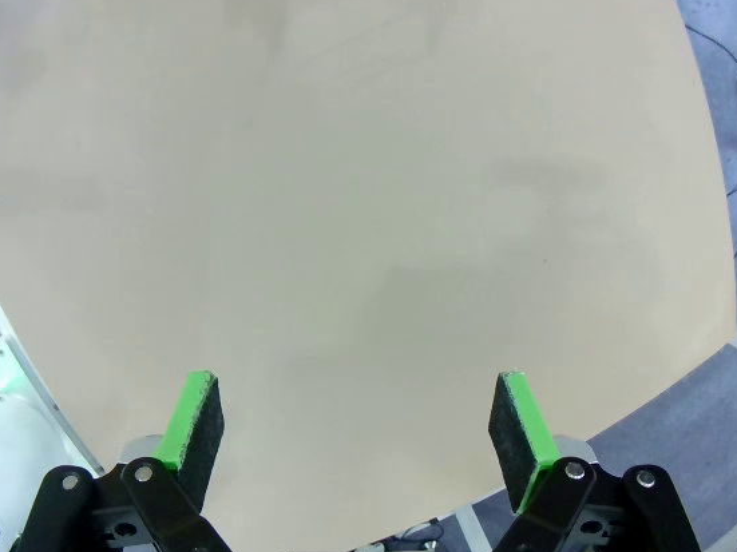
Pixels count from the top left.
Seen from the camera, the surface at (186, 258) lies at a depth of 30.4 cm.
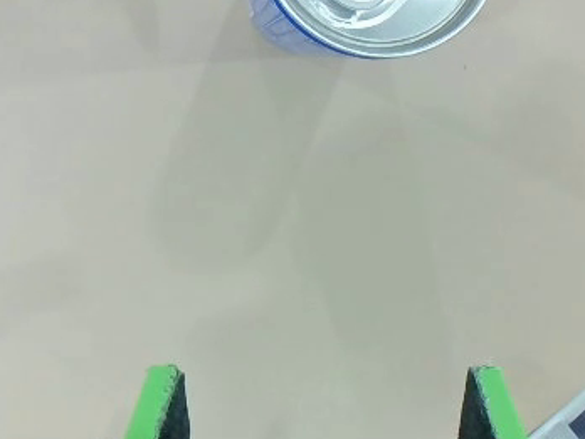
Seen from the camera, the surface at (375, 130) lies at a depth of 26.0 cm.
